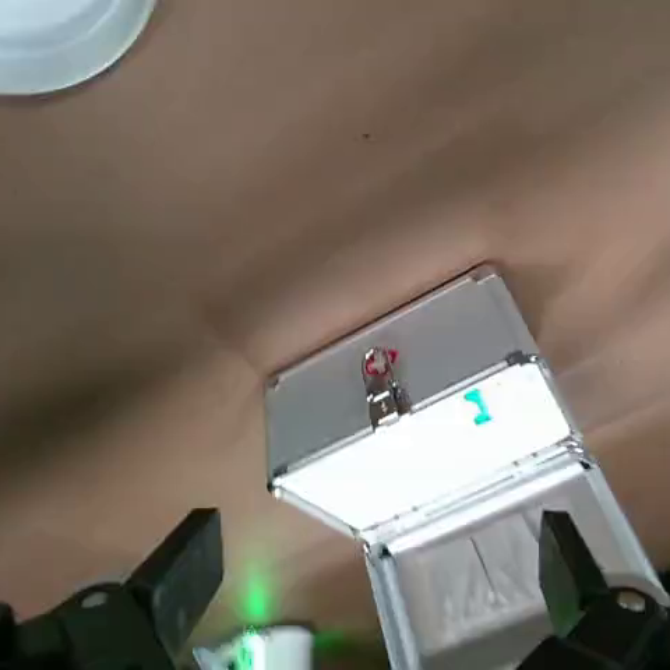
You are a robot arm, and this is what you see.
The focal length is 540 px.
Operator: Is the case less than 14 cm from the gripper's fingertips?
A) No
B) Yes
Robot: A
